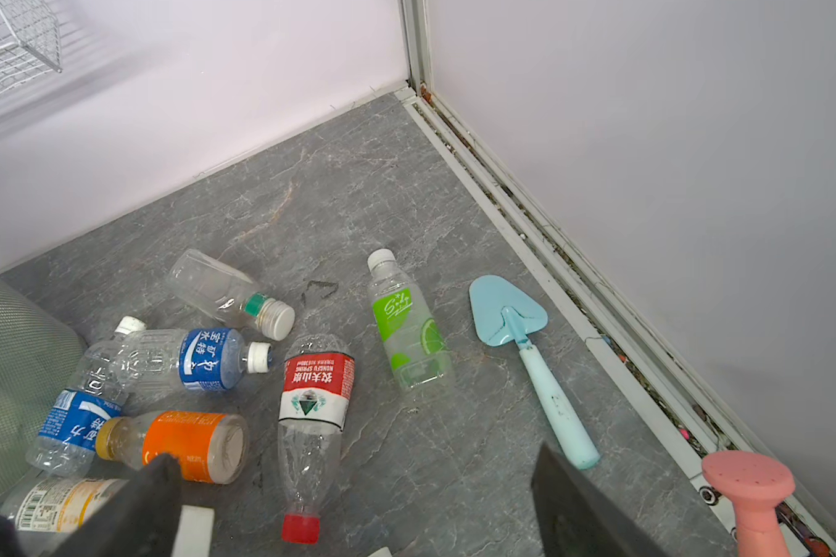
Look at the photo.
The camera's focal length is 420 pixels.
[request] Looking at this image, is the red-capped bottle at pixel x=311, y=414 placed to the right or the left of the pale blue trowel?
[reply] left
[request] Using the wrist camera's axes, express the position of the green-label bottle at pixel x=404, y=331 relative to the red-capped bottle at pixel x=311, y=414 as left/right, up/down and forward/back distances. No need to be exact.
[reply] right by 3 in, up by 3 in, forward by 1 in
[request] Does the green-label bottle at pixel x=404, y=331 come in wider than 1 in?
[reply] yes
